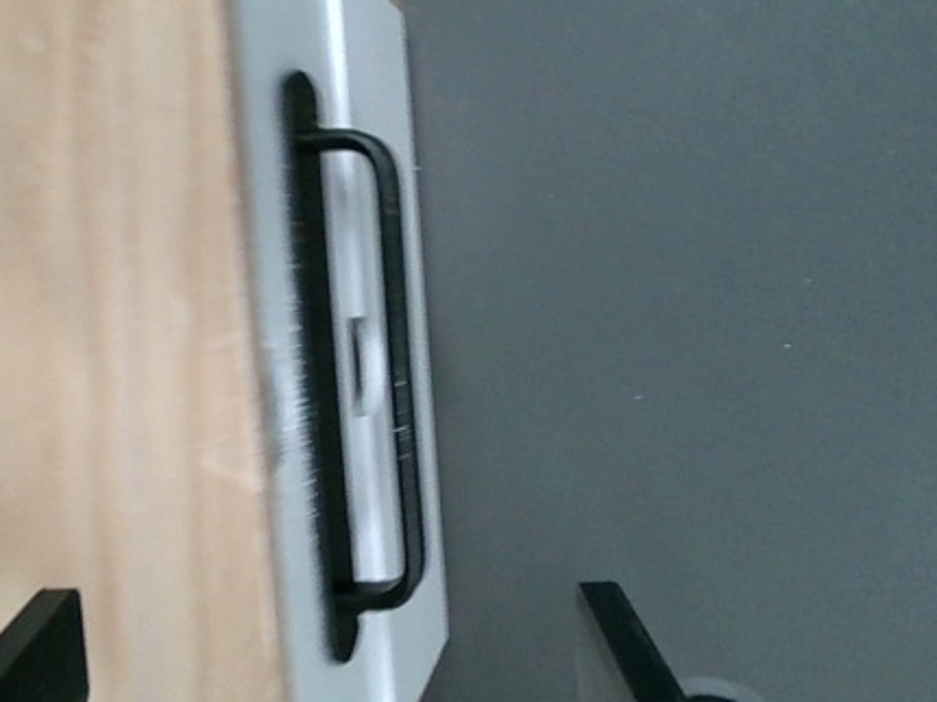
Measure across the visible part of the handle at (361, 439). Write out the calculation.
Actual size ≈ 17.1 cm
Opposite edges: (340, 129), (374, 609)
Size in the image = sqrt((374 - 340)^2 + (609 - 129)^2) = 481 px
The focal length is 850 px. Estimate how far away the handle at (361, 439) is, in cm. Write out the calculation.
Depth = focal length * actual size / size in the image = 850 * 17.1 / 481 = 30.2 cm
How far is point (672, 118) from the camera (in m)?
0.40
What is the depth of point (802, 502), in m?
0.41
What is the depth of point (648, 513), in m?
0.43
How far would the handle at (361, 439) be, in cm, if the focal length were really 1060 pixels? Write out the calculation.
Depth = focal length * actual size / size in the image = 1060 * 17.1 / 481 = 37.7 cm
